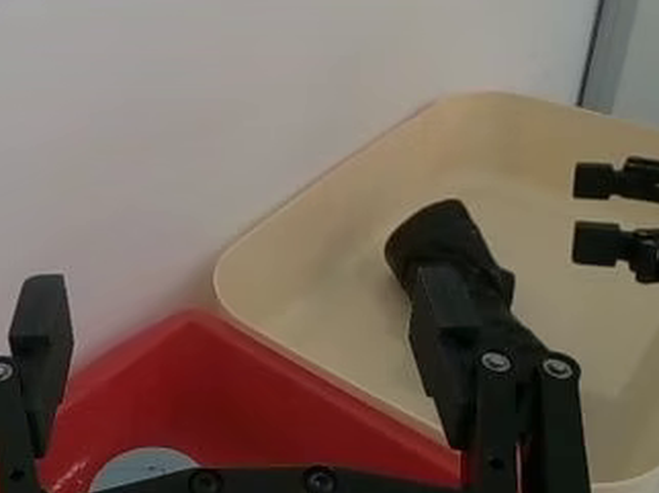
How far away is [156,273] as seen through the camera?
17.43 inches

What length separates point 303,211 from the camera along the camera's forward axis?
54.0 cm

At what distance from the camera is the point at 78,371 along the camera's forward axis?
41.3 cm

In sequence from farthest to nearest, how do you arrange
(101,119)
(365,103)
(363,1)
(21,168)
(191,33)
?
(365,103) > (363,1) > (191,33) > (101,119) > (21,168)

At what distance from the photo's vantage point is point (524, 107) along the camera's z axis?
683 mm

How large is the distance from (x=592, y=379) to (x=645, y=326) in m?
0.070

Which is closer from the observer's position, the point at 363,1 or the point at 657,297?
the point at 363,1

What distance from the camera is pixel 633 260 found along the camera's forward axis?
35.1cm

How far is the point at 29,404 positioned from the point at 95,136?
0.783ft

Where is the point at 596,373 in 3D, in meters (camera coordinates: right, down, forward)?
(0.171, 0.082, 0.555)

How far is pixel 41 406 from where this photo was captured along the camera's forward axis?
0.484 feet

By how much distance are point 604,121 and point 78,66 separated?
1.473 feet

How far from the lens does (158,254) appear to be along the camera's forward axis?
43.8 cm

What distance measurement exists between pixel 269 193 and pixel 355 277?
129 millimetres

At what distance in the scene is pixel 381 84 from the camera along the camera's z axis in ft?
1.933

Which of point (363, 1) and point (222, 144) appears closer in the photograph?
point (222, 144)

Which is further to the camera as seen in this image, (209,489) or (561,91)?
(561,91)

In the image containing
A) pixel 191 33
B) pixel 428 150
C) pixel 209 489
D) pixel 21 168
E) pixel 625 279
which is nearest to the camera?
pixel 209 489

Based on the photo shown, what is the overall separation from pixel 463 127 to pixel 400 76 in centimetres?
11.6

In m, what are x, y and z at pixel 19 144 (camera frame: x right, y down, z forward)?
(-0.131, -0.043, 0.326)

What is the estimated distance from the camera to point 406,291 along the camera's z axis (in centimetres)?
61.0

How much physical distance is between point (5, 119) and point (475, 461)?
0.815ft

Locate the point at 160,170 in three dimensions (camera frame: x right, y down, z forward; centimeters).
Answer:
(-8.9, -4.0, 41.4)
